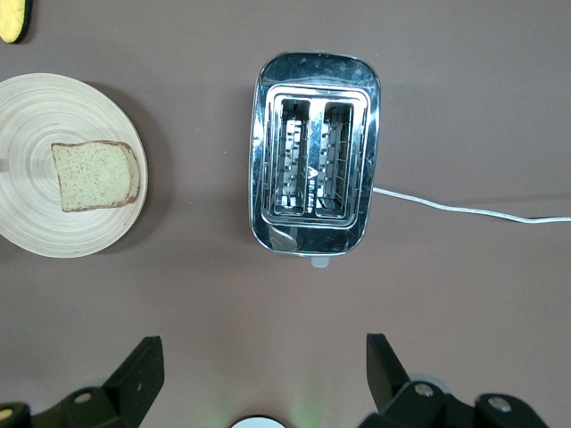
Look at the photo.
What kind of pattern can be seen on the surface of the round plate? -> The plate has a pattern of fine concentric rings.
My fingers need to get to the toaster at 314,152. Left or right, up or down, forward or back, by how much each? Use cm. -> right by 4.6 centimetres, up by 10.5 centimetres, forward by 27.2 centimetres
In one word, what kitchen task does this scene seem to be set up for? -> Toasting
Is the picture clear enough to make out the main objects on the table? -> Yes, the main objects are in reasonably sharp focus and easy to make out.
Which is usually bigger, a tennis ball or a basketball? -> A basketball is usually bigger than a tennis ball.
